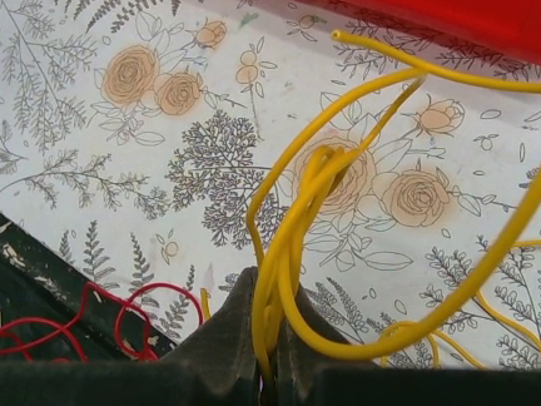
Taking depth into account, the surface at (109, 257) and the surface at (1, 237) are ninety-six millimetres apart.
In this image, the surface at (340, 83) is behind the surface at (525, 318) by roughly fifty-eight millimetres.
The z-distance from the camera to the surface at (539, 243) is one hundred ninety-four millimetres.
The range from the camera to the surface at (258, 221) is two hundred forty-two millimetres.
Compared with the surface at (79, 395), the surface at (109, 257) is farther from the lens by two hundred thirty-seven millimetres.
